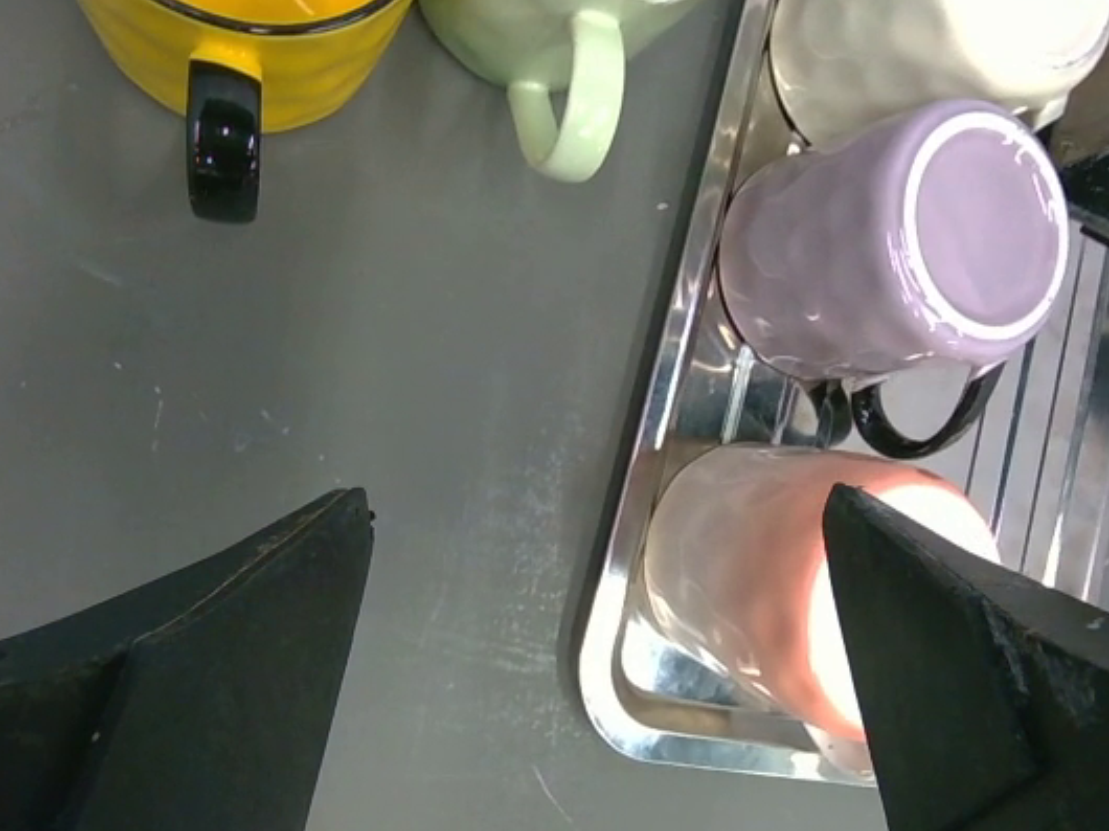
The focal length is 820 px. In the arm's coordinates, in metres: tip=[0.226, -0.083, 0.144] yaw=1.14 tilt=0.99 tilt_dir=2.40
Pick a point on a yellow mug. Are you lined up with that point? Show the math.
Yellow mug: at (231, 30)
Going straight down, the gripper lands at: (428, 480)
Gap right in the picture ≈ -0.063 m
Gap up in the picture ≈ 0.098 m
Picture right, in the arm's axes = (cos(yaw), sin(yaw)) = (cos(1.14), sin(1.14)) = (0.418, 0.909)
Picture up, in the arm's axes = (-sin(yaw), cos(yaw)) = (-0.909, 0.418)
Move = gap right × picture right + gap up × picture up = -0.063 × (0.418, 0.909) + 0.098 × (-0.909, 0.418) = (-0.115, -0.016) m
Goal = tip + move = (0.226, -0.083) + (-0.115, -0.016) = (0.111, -0.099) m
Length of the move = √((-0.115)² + (-0.016)²) = 0.116 m
Lined up (within 0.02 m)? 0.116 ≥ 0.02, so no
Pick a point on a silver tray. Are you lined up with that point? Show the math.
Silver tray: at (1040, 463)
Going straight down, the gripper lands at: (428, 480)
Gap right in the picture ≈ 0.290 m
Gap up in the picture ≈ 0.001 m
Picture right, in the arm's axes = (cos(yaw), sin(yaw)) = (cos(1.14), sin(1.14)) = (0.418, 0.909)
Picture up, in the arm's axes = (-sin(yaw), cos(yaw)) = (-0.909, 0.418)
Move = gap right × picture right + gap up × picture up = 0.290 × (0.418, 0.909) + 0.001 × (-0.909, 0.418) = (0.120, 0.264) m
Goal = tip + move = (0.226, -0.083) + (0.120, 0.264) = (0.346, 0.181) m
Length of the move = √(0.120² + 0.264²) = 0.290 m
Lined up (within 0.02 m)? 0.290 ≥ 0.02, so no
